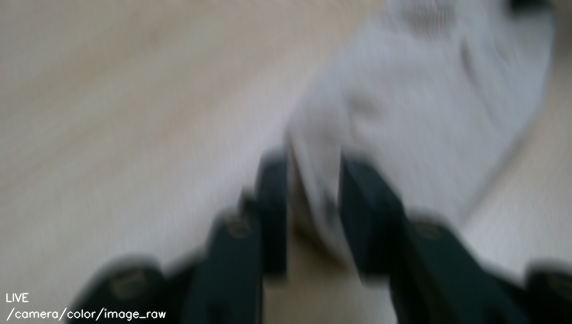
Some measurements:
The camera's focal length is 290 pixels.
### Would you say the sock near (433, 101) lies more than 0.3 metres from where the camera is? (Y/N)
N

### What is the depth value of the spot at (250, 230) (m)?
0.066

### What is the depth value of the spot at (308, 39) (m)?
0.166

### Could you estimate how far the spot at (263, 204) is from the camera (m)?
0.072

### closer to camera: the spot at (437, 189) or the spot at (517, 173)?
spot at (437, 189)

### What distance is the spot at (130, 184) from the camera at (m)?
0.127

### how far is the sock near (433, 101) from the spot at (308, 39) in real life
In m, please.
0.076

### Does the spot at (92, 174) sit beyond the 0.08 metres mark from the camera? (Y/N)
Y

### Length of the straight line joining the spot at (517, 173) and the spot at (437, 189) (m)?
0.053

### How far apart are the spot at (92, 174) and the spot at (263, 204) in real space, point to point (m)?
0.099

